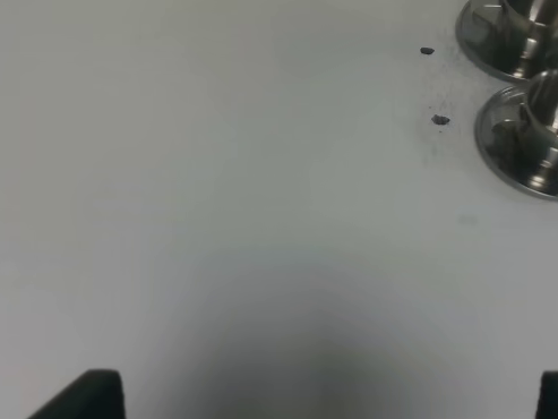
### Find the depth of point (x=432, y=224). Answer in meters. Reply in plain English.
Point (x=432, y=224) lies at roughly 0.394 m from the camera.

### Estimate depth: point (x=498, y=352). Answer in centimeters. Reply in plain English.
The distance from the camera to point (x=498, y=352) is 35.0 cm.

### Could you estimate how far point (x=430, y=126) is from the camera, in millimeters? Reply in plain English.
Point (x=430, y=126) sits 435 mm from the camera.

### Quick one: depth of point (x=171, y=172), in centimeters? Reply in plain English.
In this image, the depth of point (x=171, y=172) is roughly 41.0 cm.

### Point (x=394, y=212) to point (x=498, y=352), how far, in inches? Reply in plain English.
The actual distance between point (x=394, y=212) and point (x=498, y=352) is close to 3.9 in.

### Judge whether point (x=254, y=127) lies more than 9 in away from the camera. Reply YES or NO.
YES.

